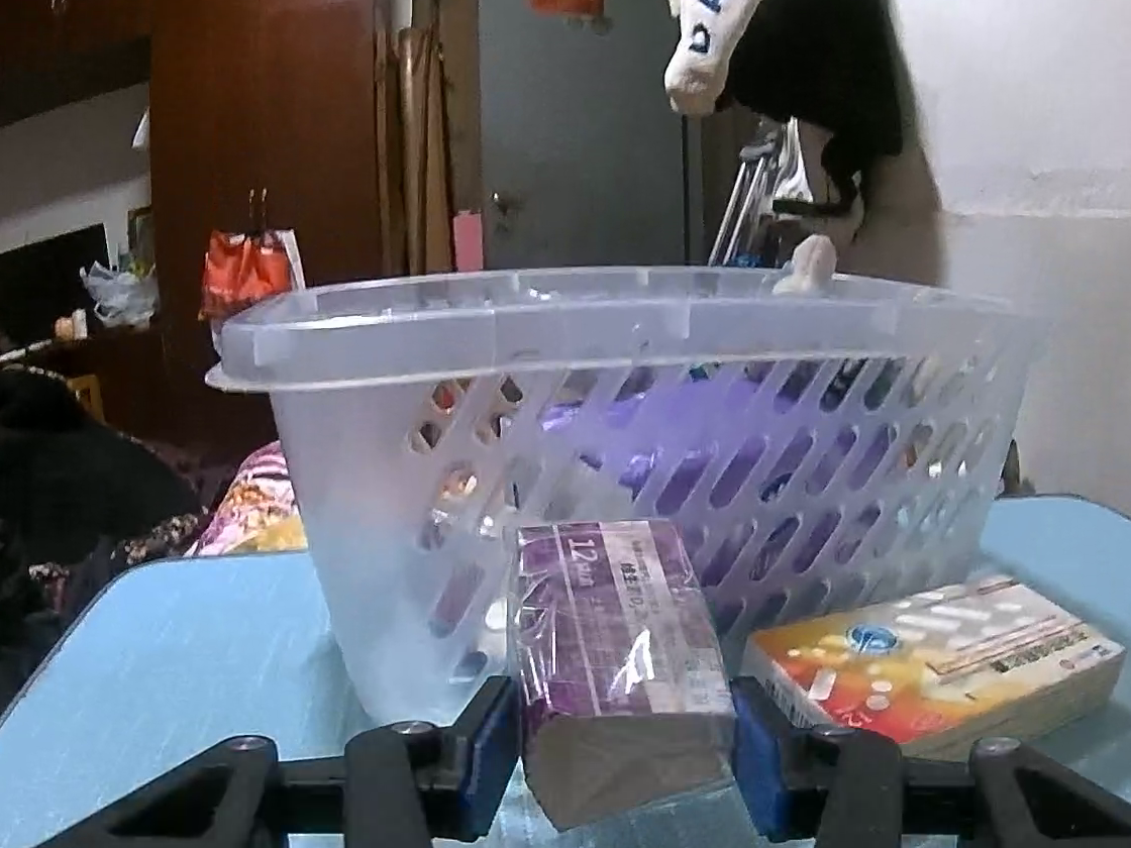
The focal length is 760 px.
> Determine the physical width of the purple tissue pack.
I'd estimate 3.9 centimetres.
> How far are the white basket at (443, 411) and the small box at (936, 670) from each other?
approx 16.2 centimetres
> Depth of the small box at (936, 670) from the viewer?
21.6 centimetres or so.
